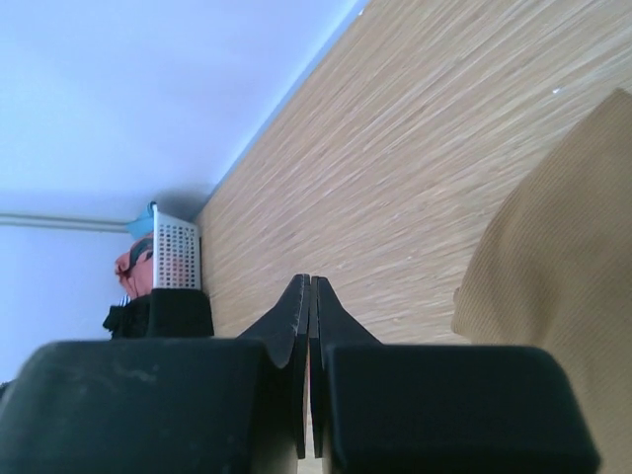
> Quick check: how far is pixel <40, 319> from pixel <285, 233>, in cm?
Roughly 68.1cm
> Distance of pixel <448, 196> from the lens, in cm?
Roughly 30.3cm
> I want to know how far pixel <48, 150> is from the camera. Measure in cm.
Roughly 63.0cm
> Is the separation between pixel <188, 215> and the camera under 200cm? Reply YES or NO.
YES
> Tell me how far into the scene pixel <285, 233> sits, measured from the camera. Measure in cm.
Roughly 53.1cm
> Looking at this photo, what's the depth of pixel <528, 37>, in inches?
Roughly 10.0in
